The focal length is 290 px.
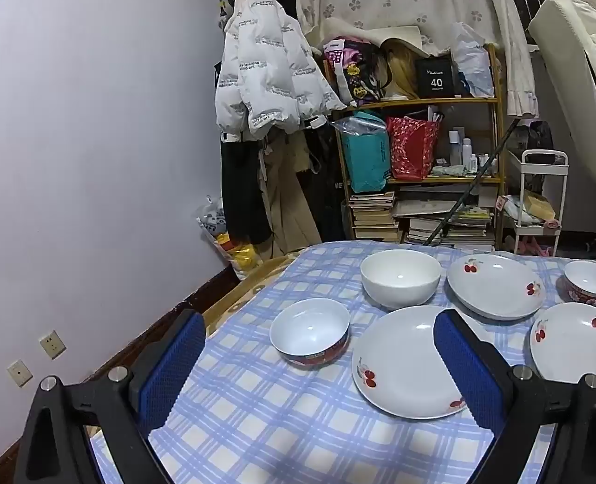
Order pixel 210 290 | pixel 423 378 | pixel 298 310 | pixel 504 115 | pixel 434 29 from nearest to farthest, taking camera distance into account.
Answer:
pixel 423 378
pixel 298 310
pixel 504 115
pixel 434 29
pixel 210 290

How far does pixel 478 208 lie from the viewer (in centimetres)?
105.9

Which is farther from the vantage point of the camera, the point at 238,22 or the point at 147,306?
the point at 147,306

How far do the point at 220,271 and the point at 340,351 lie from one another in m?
1.158

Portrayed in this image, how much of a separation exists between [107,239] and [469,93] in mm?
1519

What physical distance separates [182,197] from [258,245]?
410 mm

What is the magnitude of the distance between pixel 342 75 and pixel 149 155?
2.810 feet

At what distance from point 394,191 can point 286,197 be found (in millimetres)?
474

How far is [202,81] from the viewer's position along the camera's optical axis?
1195mm

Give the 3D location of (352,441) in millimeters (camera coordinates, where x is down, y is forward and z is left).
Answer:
(225, 262, -56)

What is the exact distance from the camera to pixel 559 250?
1.003 meters

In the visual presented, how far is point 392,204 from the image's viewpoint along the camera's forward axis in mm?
1154

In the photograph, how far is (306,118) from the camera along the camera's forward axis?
98.4 cm

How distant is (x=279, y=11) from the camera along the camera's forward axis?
0.896 meters

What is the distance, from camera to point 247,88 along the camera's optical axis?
815mm

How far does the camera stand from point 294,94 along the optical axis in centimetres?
91.8

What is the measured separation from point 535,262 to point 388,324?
1.207 feet

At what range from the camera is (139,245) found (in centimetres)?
106.4

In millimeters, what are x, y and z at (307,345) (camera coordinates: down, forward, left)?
(157, 414, -12)

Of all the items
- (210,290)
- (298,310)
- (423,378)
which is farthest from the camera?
(210,290)

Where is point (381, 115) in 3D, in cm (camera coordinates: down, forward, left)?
(-51.8, 106.2, -33.5)

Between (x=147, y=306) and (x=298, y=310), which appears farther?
(x=147, y=306)

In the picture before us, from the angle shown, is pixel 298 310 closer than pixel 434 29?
Yes
